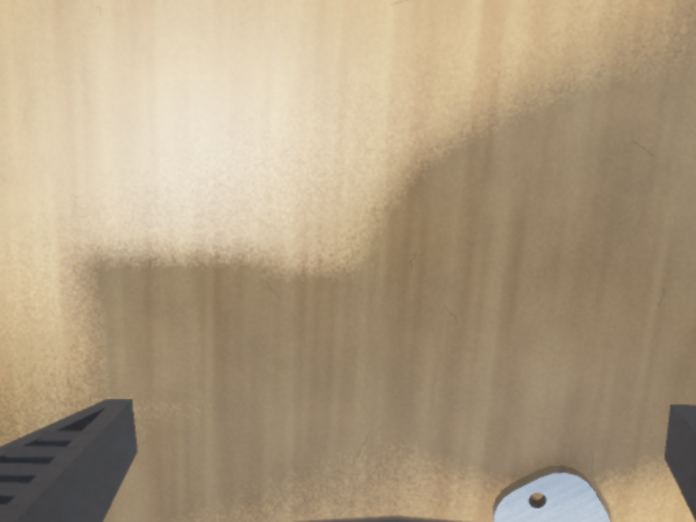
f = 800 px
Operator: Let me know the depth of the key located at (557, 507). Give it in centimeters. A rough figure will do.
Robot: 17 centimeters
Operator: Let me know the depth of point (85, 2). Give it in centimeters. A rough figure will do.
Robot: 15 centimeters
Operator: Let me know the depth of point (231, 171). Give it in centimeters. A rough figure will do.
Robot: 16 centimeters
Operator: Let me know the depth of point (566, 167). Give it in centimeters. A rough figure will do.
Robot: 16 centimeters
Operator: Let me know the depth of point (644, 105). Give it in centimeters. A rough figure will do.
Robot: 15 centimeters
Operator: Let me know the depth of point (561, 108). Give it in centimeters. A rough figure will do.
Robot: 15 centimeters
